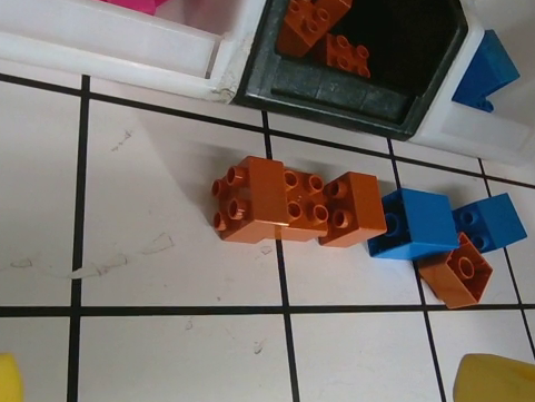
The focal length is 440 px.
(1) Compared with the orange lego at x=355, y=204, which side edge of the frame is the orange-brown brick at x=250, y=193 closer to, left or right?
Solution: left
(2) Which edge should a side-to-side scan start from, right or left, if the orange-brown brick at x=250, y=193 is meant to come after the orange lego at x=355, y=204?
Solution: right
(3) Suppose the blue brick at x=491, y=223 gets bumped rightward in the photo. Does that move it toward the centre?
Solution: no
